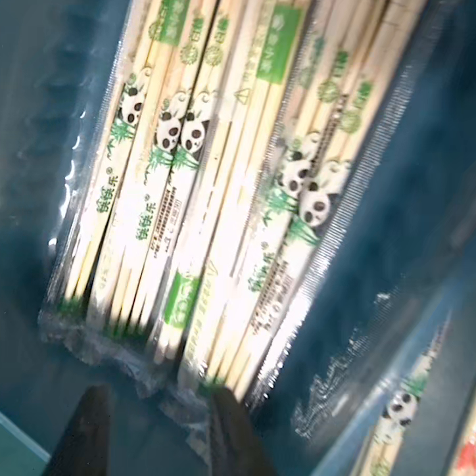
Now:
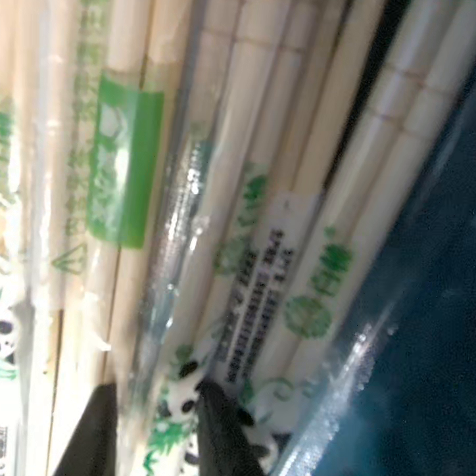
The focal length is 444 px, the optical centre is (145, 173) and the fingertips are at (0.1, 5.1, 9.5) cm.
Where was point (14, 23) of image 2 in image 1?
out of view
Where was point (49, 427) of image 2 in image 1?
[208, 199]
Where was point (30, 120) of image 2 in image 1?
[237, 23]
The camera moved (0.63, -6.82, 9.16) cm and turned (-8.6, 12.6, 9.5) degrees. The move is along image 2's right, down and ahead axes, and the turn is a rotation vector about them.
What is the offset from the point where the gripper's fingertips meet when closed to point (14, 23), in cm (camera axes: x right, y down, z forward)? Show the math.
In image 1: out of view, so can't triangulate
Depth ≈ 7.6 cm
Right of the camera ≈ -2.2 cm
Down from the camera ≈ -2.4 cm
From the fingertips = (right, down, depth) - fingertips = (-2.2, -2.4, 7.6) - (0.1, 5.1, 9.5) = (-2.3, -7.5, -1.9) cm
Would the fingertips close on that exact spot? no
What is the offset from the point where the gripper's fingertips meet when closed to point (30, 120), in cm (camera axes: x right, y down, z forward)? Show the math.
In image 1: (237, 23)
Lens distortion: small, but non-square pixels can throw off triangulation
Depth ≈ 8.1 cm
Right of the camera = (x - centre x) * depth / focal length = (30 - 145) * 8.1 / 444 = -2.1 cm
Down from the camera = (y - centre y) * depth / focal length = (120 - 173) * 8.1 / 444 = -1.0 cm
From the fingertips = (right, down, depth) - fingertips = (-2.1, -1.0, 8.1) - (0.1, 5.1, 9.5) = (-2.2, -6.1, -1.4) cm
Would the fingertips close on that exact spot? no
